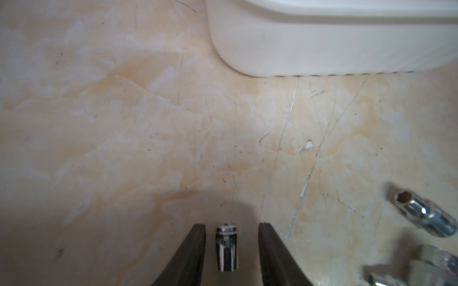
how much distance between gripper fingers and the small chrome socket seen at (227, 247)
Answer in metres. 0.008
